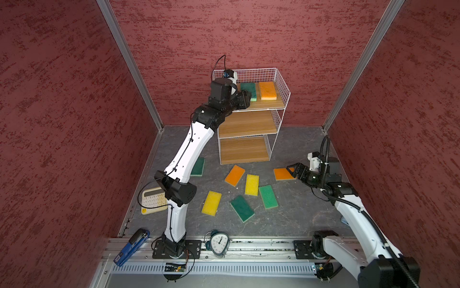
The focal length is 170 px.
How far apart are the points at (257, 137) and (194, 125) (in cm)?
69.5
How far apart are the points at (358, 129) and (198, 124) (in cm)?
89.0
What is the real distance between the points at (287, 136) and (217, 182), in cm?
56.3
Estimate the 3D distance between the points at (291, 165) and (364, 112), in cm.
51.5
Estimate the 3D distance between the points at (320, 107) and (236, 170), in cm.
69.2
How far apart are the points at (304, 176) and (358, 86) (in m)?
0.638
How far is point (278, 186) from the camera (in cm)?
95.6
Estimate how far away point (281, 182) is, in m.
0.972
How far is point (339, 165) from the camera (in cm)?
61.1
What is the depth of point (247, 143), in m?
1.142
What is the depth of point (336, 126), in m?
1.166
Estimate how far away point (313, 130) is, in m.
1.227
